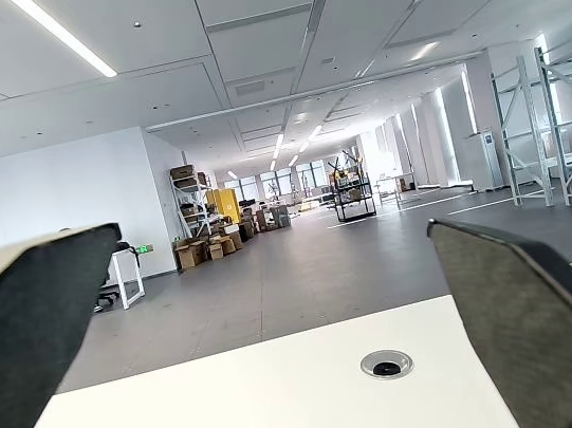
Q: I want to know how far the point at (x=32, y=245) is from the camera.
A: 6.2 centimetres
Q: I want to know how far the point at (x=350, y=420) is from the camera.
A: 32.0 centimetres
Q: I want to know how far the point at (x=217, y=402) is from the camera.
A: 41.1 centimetres
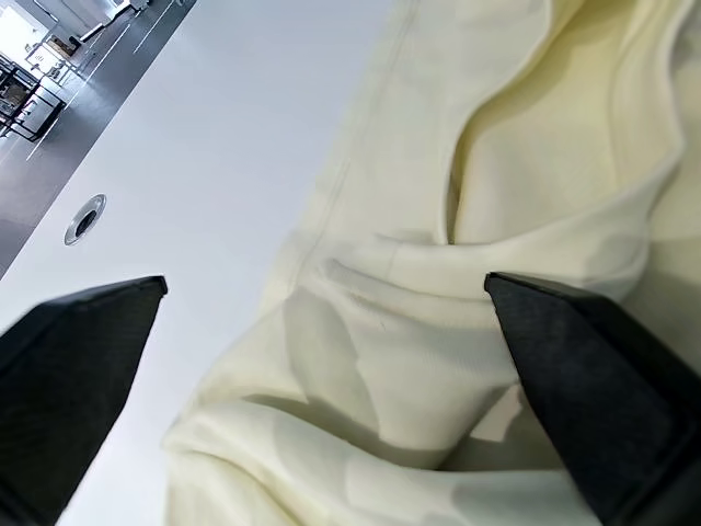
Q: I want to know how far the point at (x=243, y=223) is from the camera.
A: 21.5 centimetres
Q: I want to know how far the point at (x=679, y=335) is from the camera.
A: 8.3 centimetres
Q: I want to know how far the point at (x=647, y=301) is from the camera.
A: 8.8 centimetres
